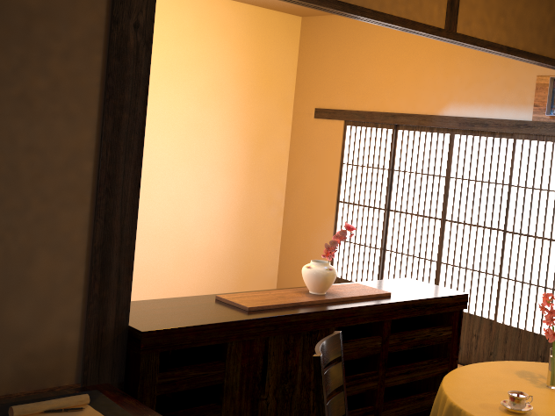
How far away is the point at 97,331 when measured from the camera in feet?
10.5

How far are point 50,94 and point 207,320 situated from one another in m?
1.17

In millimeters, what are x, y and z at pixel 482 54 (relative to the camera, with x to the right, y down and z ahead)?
(1730, -1294, 6416)

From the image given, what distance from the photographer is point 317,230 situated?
26.2 ft

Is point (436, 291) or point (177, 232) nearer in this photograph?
point (436, 291)

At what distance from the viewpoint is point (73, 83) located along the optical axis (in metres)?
3.00

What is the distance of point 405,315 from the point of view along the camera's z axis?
4.24 meters

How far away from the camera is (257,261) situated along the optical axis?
8.27 metres

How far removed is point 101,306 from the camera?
3.18 meters

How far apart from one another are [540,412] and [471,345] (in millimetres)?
3188

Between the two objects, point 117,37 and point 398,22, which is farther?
point 398,22

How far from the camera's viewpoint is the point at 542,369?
4.08m

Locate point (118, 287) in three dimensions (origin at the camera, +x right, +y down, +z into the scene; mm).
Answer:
(-635, 319, 3224)

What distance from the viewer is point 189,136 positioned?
7.52m

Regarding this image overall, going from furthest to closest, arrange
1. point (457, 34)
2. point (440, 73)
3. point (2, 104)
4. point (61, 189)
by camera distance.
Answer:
1. point (440, 73)
2. point (457, 34)
3. point (61, 189)
4. point (2, 104)

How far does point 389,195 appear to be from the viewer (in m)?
7.28

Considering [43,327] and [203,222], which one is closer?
[43,327]

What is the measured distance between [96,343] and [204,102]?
4656 millimetres

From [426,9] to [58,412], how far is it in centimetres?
276

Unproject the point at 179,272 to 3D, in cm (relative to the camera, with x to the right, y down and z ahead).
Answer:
(-94, 62, 767)

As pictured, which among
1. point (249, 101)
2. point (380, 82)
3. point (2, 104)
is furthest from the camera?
point (249, 101)

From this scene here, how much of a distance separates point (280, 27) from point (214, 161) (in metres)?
1.58

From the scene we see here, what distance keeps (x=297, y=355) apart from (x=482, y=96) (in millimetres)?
3501
